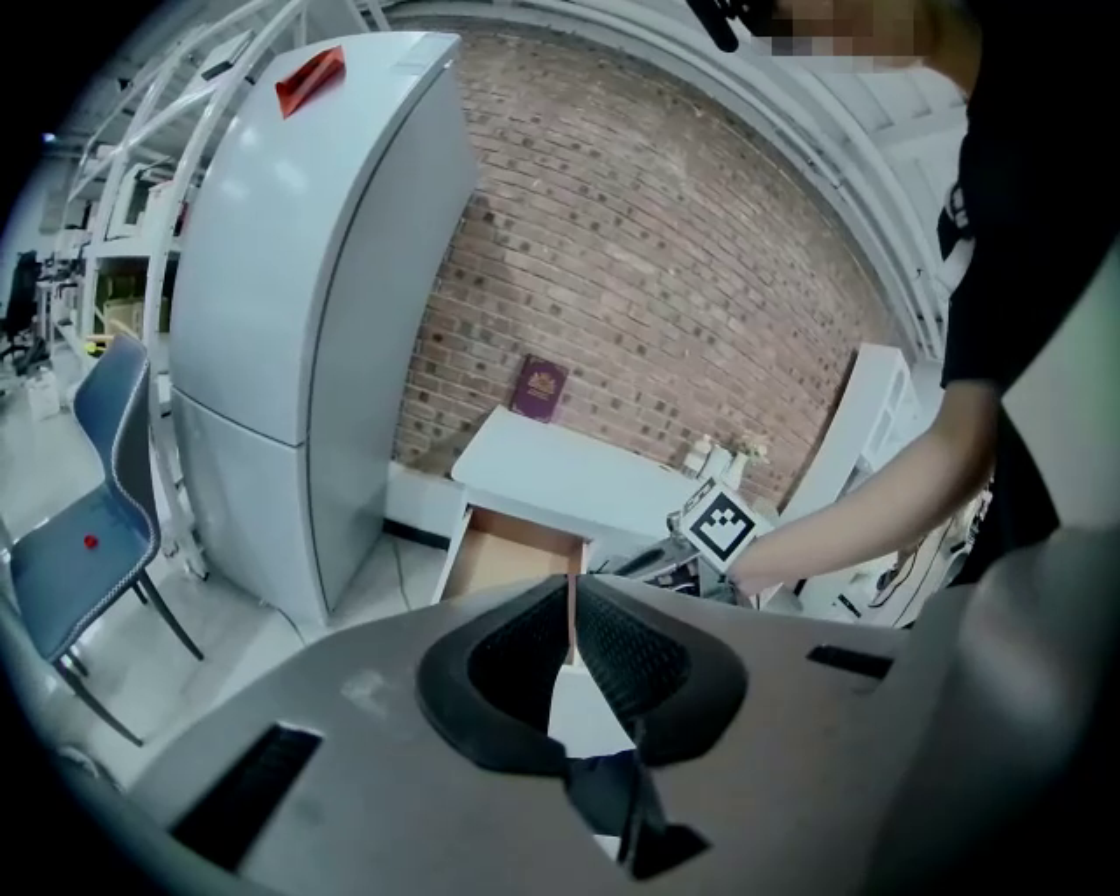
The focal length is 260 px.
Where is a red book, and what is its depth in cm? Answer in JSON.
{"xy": [538, 391], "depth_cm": 94.1}
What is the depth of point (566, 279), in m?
0.85
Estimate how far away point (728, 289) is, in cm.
92.3
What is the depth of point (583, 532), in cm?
56.5
